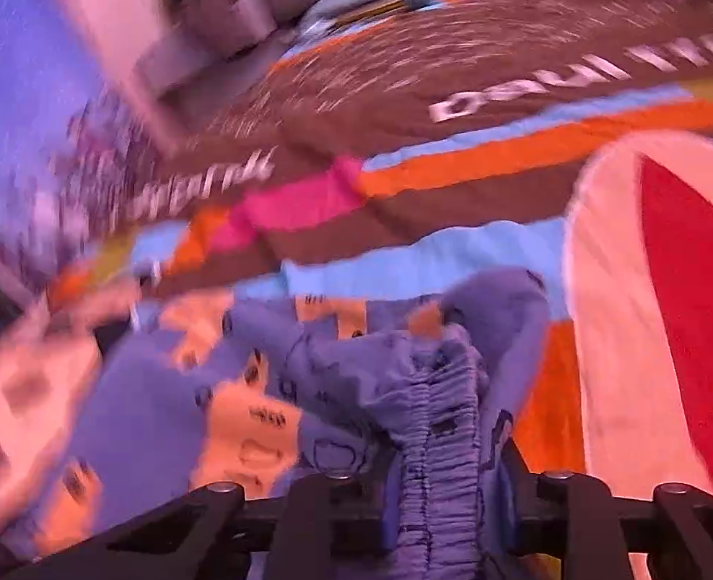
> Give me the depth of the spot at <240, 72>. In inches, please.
Somewhere near 54.5 in.
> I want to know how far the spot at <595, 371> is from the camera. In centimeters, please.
17.9 cm, roughly.
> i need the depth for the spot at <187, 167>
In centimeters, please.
66.3 cm from the camera.
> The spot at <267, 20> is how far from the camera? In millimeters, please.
1269 mm, roughly.
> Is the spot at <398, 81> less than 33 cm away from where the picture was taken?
No
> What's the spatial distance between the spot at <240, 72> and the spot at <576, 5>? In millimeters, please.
It comes to 991 mm.
